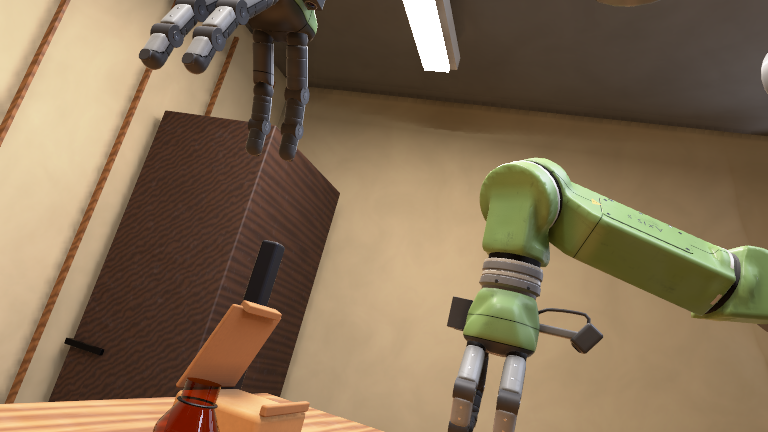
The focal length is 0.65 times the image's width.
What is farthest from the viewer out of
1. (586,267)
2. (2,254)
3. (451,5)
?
(586,267)

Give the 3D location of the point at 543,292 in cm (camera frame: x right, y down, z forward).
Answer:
(95.3, 45.7, 303.6)

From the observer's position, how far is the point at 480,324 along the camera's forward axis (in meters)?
0.465

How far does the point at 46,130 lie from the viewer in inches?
85.60

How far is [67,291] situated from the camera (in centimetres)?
241.0

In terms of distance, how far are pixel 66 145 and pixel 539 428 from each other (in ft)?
9.142

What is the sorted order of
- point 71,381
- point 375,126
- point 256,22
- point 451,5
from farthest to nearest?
point 375,126 → point 451,5 → point 71,381 → point 256,22

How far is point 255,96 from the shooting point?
19.24 inches

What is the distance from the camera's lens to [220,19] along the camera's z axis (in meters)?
0.357

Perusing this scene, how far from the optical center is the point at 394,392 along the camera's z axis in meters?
3.074

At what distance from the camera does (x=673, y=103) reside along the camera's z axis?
2.921 m

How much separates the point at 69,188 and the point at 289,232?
3.468 ft

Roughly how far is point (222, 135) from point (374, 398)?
1.778 m

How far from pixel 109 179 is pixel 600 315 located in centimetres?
274.4

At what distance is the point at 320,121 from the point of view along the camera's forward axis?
3.802 metres

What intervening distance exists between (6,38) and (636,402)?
3382 millimetres

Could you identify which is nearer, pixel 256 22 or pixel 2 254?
pixel 256 22

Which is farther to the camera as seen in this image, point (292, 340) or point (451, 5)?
point (292, 340)

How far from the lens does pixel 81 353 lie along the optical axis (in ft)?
7.748

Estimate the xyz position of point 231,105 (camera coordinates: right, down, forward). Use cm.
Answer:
(-99.8, -72.3, 332.5)

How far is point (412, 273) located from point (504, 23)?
1573 millimetres

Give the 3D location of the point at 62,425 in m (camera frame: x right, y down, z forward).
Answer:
(-0.435, 0.284, 0.688)

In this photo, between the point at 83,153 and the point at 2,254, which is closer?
the point at 2,254
